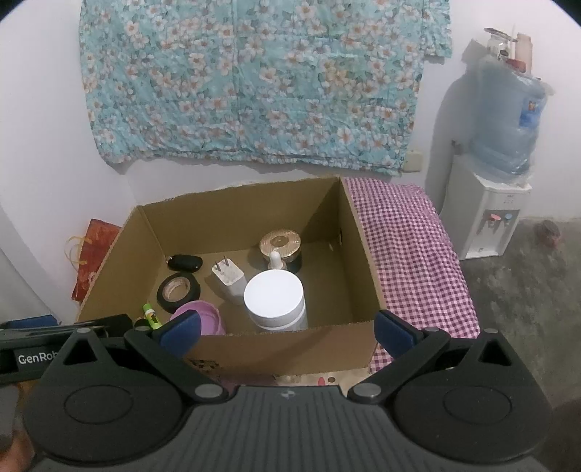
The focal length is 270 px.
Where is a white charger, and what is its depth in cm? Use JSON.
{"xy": [231, 276], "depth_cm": 32.9}
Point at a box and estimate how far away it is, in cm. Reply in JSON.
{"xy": [214, 225], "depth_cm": 39.3}
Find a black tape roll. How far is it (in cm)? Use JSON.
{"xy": [180, 289], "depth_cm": 37.6}
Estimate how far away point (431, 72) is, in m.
0.68
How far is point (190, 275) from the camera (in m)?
0.38
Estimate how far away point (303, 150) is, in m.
0.92
